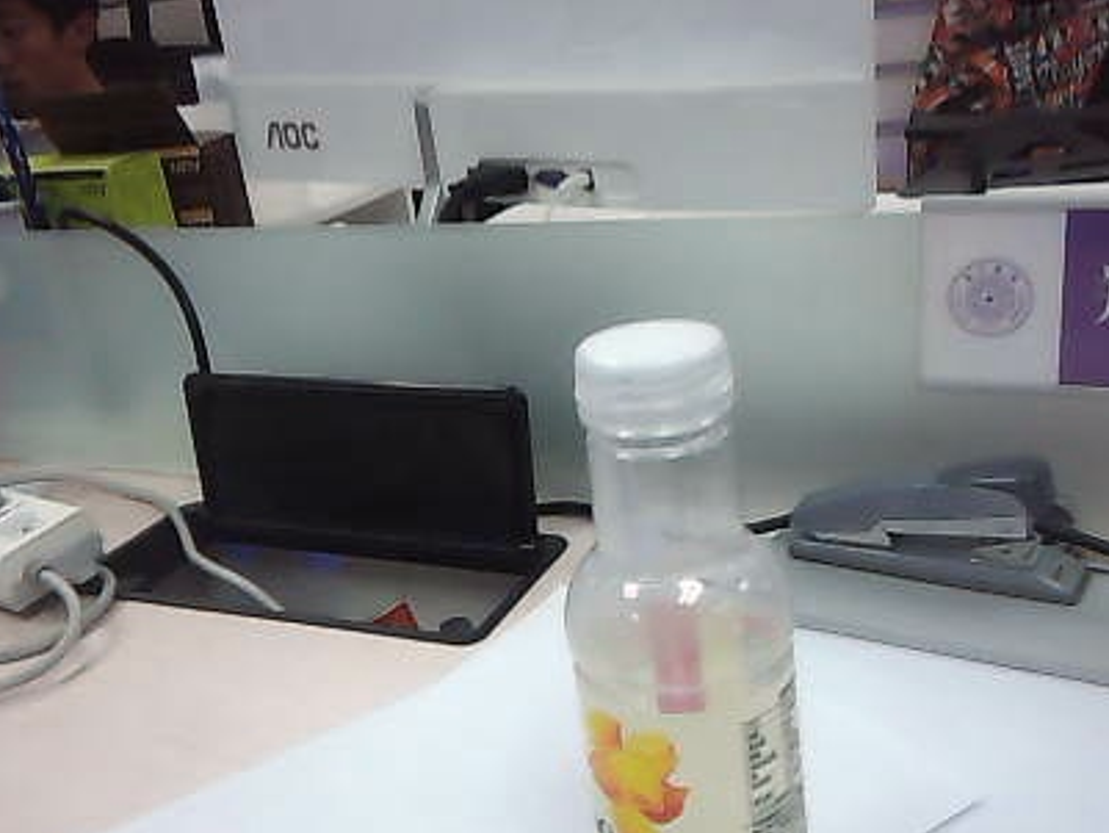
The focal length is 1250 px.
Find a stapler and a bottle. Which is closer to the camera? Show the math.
Stapler: pixel (958, 532), depth ≈ 57.7 cm
Bottle: pixel (676, 618), depth ≈ 32.8 cm
Comparison: 32.8 < 57.7
Answer: bottle
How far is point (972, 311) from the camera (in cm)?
57.0
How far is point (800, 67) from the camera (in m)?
0.693
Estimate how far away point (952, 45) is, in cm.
282.4
